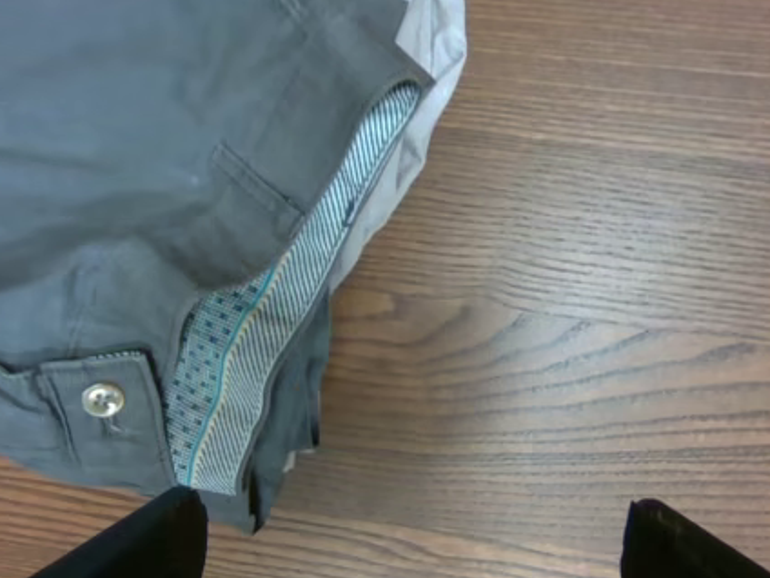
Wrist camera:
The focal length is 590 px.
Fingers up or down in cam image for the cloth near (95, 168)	Up
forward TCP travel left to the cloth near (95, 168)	17 cm
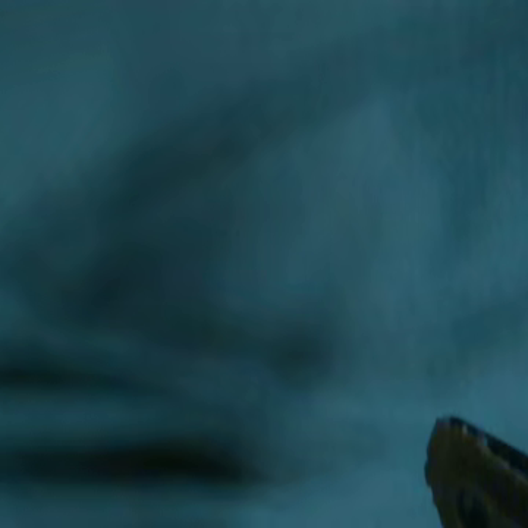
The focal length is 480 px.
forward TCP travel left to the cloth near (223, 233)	13 cm
